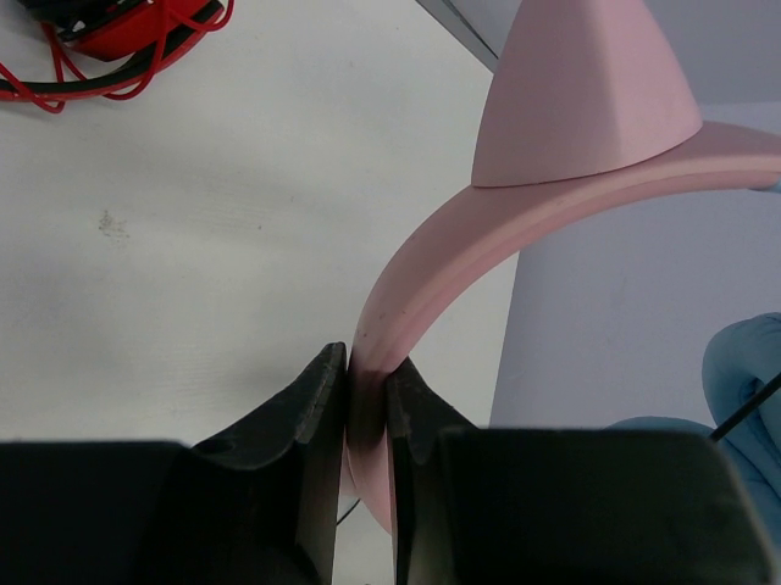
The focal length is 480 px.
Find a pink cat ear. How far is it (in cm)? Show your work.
Position in the image: (590, 98)
Opposite edges: (489, 93), (691, 93)
Apparent span = 691 - 489 = 202 px
True span ≈ 4.0 cm
Distance from the camera = focal length × true span / apparent span = 480 × 4.0 / 202 = 9.5 cm
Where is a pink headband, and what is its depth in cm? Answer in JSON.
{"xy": [592, 128], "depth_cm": 9.4}
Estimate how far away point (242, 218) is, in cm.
35.0
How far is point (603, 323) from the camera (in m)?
0.77
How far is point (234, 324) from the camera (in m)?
0.36
